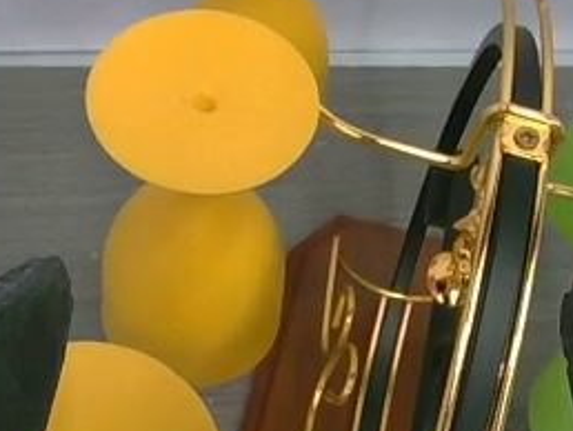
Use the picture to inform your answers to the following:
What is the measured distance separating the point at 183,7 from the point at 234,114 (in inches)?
14.29

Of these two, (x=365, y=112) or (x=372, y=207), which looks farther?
(x=365, y=112)

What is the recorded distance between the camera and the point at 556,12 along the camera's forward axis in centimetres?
65.5

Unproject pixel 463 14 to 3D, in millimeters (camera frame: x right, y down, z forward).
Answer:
(134, -153, 650)

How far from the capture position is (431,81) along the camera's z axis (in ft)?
2.136

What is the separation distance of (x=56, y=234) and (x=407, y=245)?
22.6 centimetres

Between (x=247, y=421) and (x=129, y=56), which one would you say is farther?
(x=247, y=421)

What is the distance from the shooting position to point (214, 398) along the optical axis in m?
0.515

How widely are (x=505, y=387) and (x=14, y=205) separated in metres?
0.412

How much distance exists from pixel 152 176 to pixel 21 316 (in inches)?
5.64

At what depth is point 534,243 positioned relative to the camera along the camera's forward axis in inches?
9.88

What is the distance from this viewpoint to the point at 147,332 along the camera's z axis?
0.361 meters

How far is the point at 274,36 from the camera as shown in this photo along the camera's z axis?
30.3cm

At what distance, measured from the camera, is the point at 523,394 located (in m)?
0.529

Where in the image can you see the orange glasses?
(205,103)

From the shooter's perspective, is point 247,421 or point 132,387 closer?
point 132,387

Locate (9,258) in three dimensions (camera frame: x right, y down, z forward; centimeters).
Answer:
(-17.3, 2.7, 55.4)

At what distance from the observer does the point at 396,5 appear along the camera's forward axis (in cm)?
63.8
